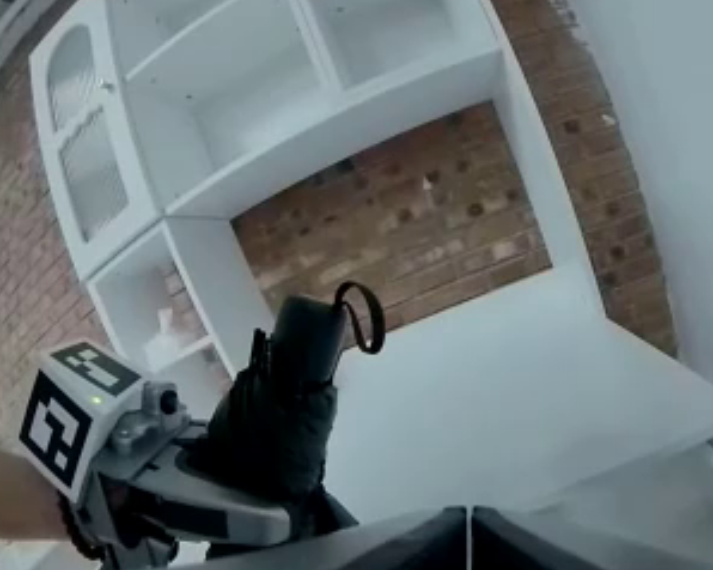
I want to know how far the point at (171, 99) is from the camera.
~86.2 cm
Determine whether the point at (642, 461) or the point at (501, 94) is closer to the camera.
the point at (642, 461)
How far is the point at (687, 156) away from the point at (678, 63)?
~19.0 cm
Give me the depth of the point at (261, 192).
~87.2 cm
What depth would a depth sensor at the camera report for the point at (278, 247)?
~102.5 cm
